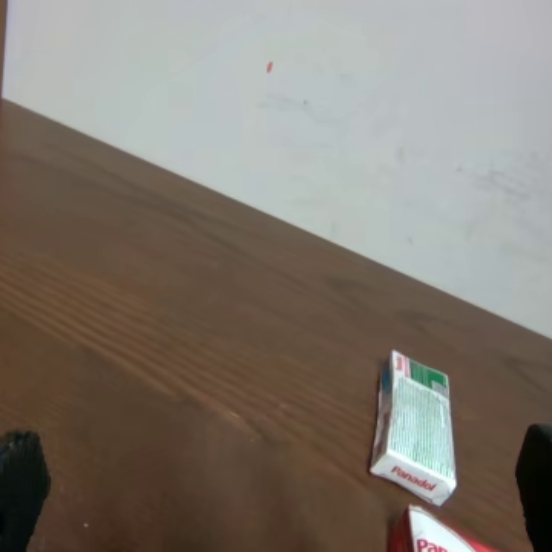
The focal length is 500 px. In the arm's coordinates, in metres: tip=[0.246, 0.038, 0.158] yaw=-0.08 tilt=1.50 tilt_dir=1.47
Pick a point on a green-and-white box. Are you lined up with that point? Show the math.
Green-and-white box: at (414, 439)
Spot straight below the gripper: below the picture
Error right in the picture: about 0.149 m
Error up in the picture: about 0.164 m
Picture right, in the arm's axes = (cos(yaw), sin(yaw)) = (cos(-0.08), sin(-0.08)) = (0.997, -0.080)
Picture up, in the arm's axes = (-sin(yaw), cos(yaw)) = (0.080, 0.997)
Move = error right * picture right + error up * picture up = 0.149 * (0.997, -0.080) + 0.164 * (0.080, 0.997) = (0.162, 0.152) m
Goal = tip + move = (0.246, 0.038) + (0.162, 0.152) = (0.408, 0.190) m
Length of the move = sqrt(0.162^2 + 0.152^2) = 0.222 m
Lined up (within 0.02 m)? 0.222 >= 0.02, so no
